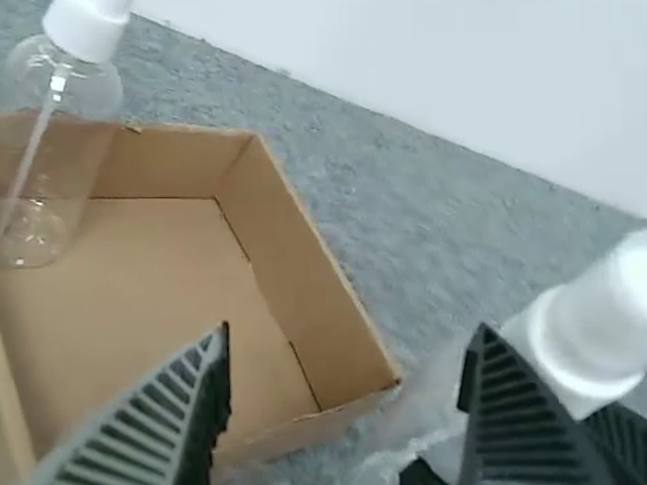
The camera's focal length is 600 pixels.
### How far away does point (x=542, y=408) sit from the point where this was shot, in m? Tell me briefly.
Looking through the camera, point (x=542, y=408) is about 0.095 meters away.

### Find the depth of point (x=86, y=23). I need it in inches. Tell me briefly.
Point (x=86, y=23) is at a depth of 8.5 inches.

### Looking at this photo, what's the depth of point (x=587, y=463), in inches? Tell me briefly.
The camera sees point (x=587, y=463) at a depth of 3.3 inches.

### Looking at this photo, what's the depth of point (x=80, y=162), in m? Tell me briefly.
Measured from the camera, point (x=80, y=162) is 0.261 meters away.

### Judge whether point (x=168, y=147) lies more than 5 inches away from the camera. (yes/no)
yes

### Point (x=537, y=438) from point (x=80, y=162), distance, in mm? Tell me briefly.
In the real scene, point (x=537, y=438) and point (x=80, y=162) are separated by 230 millimeters, point to point.

